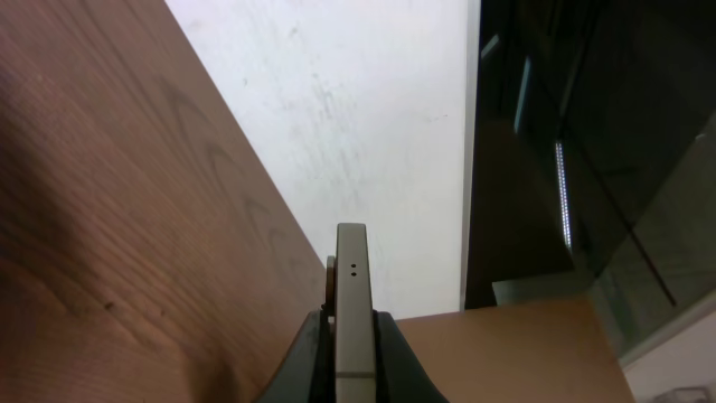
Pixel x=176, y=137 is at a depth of 40.5 centimetres.
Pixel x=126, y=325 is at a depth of 29.9 centimetres.
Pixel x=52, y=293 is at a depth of 24.2 centimetres.
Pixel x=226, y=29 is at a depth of 45.5 centimetres.
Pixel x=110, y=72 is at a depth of 32.3 centimetres.
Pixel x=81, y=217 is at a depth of 27.2 centimetres.
